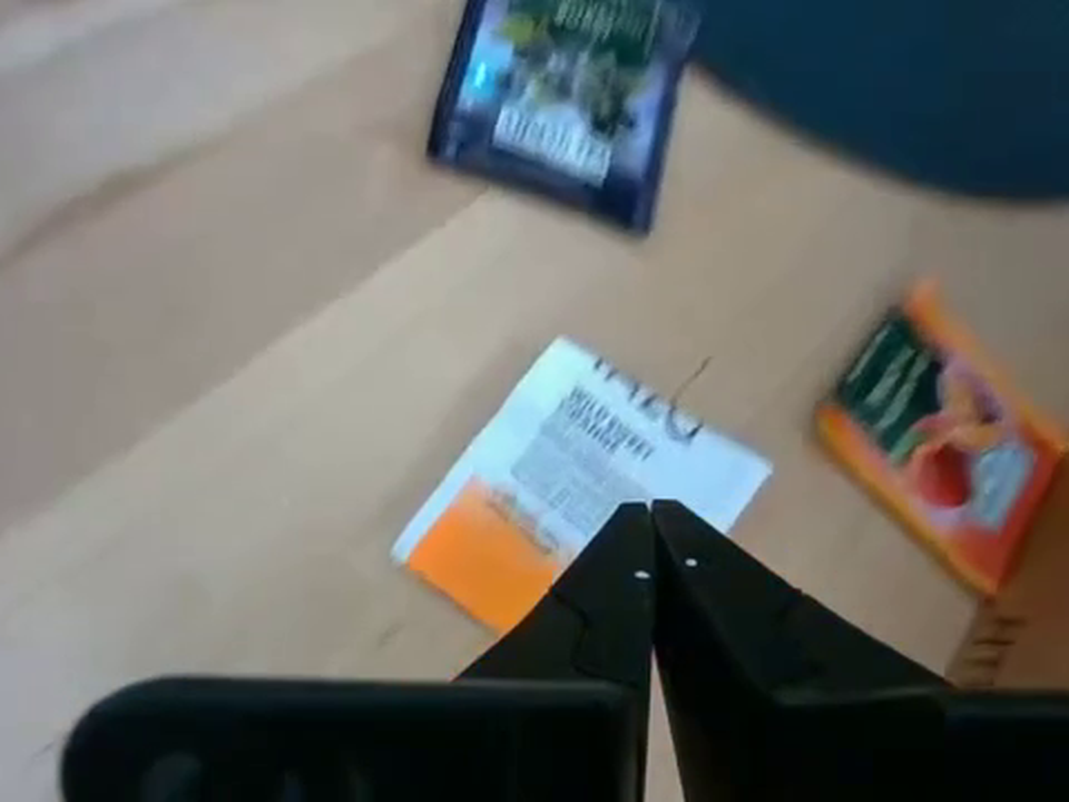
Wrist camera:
### To drag the orange peach-printed packet at column 932, row 426 away from the dark blackcurrant packet at column 555, row 110, should I pull it rightward in the picture?
a: no b: yes
b

### If the orange peach-printed packet at column 932, row 426 is dragged toward the dark blackcurrant packet at column 555, row 110, which side of the orange peach-printed packet at column 932, row 426 leads, right or left?
a: right b: left
b

